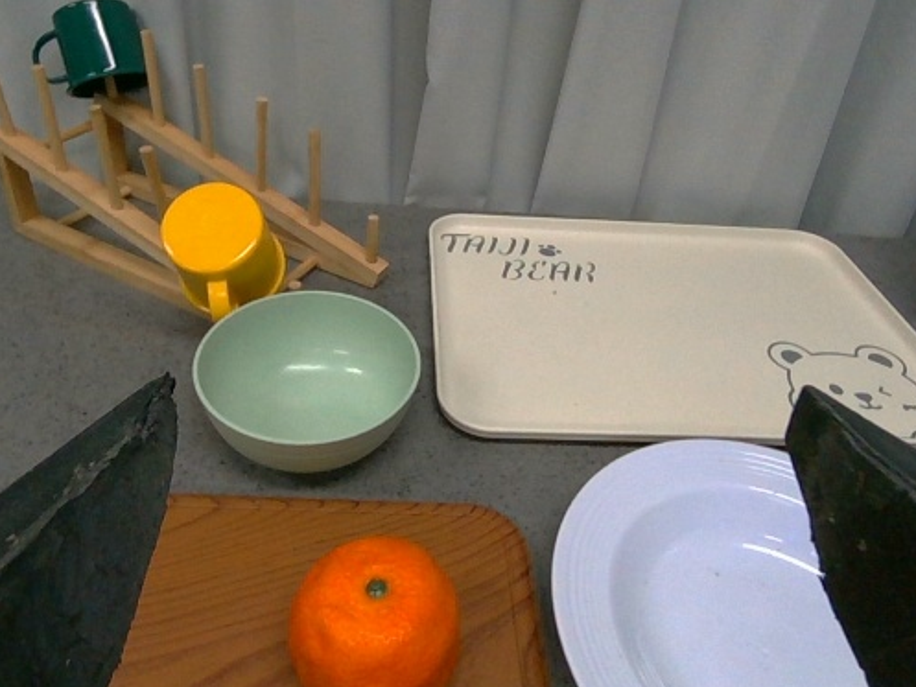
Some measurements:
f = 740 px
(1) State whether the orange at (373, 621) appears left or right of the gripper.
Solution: left
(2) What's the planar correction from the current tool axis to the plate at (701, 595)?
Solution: 14.7 cm to the right; 27.8 cm down
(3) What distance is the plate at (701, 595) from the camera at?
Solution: 39.2 cm
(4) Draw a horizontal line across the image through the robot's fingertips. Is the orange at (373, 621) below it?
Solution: yes
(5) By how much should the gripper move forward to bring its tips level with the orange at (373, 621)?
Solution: 10.5 cm
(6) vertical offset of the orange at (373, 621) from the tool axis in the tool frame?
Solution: 19.9 cm down
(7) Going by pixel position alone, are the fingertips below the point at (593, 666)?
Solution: no
